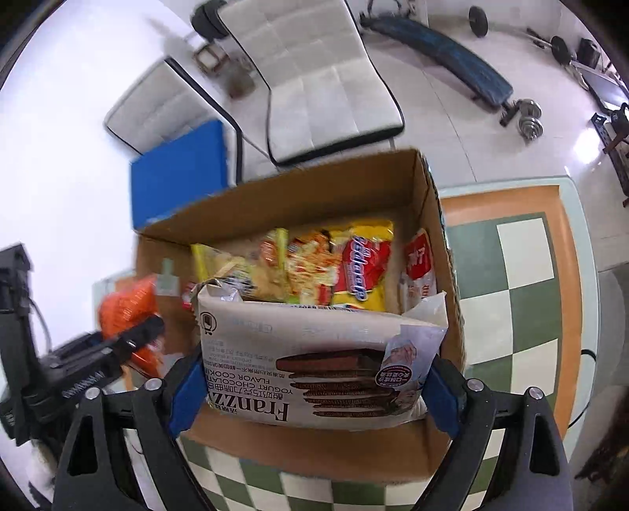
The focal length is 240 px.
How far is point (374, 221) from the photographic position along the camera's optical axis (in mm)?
229

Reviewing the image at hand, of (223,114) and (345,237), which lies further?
(223,114)

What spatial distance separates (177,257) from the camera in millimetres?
304

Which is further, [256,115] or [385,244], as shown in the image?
[256,115]

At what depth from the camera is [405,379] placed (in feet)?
0.29

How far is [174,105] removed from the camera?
0.58m

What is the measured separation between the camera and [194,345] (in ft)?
1.03

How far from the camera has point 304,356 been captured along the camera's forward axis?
3.35 inches

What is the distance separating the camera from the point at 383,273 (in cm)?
21.7

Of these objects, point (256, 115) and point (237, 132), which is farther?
point (256, 115)

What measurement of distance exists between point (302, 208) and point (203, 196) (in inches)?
22.75

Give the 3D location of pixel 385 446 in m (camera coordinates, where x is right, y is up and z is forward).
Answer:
(0.063, -0.166, 0.175)

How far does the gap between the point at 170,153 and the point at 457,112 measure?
4.249ft

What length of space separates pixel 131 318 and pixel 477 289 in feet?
1.11

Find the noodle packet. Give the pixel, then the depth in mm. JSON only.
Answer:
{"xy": [362, 267], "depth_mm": 213}

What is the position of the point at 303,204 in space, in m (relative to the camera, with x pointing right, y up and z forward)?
(-0.014, 0.059, 0.220)

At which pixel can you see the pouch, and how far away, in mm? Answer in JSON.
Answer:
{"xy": [419, 271], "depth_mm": 195}

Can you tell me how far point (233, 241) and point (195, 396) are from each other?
0.793ft

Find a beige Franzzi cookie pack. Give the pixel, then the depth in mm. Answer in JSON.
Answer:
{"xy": [315, 350], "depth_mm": 84}

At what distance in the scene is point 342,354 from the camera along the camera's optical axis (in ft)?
0.28

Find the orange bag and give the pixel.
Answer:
[126,307]
